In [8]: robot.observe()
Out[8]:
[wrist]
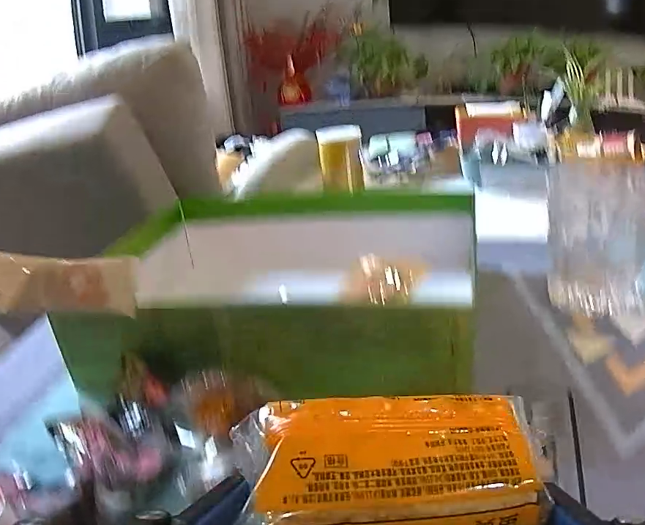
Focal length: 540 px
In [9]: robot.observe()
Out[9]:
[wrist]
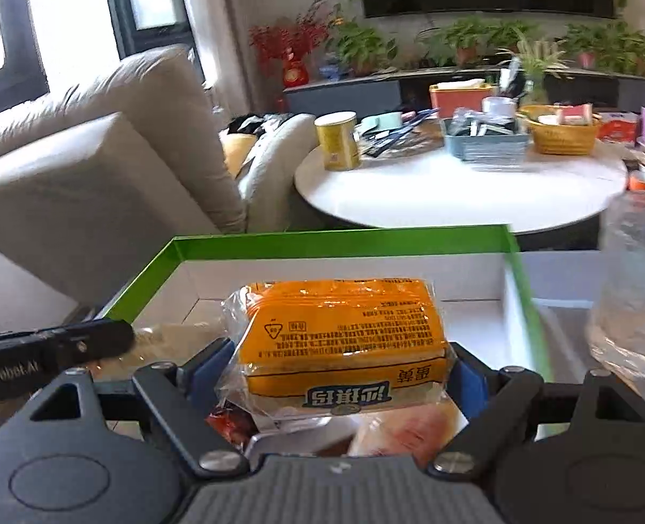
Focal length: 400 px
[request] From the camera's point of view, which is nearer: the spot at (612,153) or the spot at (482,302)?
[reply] spot at (482,302)
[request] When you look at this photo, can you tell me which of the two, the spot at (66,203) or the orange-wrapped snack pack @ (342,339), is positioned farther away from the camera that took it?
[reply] spot at (66,203)
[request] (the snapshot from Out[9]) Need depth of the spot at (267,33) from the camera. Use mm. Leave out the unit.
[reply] 2130
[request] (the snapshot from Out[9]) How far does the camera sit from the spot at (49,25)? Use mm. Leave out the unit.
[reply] 1095
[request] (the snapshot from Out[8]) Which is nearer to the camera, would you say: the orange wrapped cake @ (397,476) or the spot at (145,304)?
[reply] orange wrapped cake @ (397,476)
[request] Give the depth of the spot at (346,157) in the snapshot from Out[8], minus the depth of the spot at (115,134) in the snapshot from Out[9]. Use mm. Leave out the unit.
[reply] 622
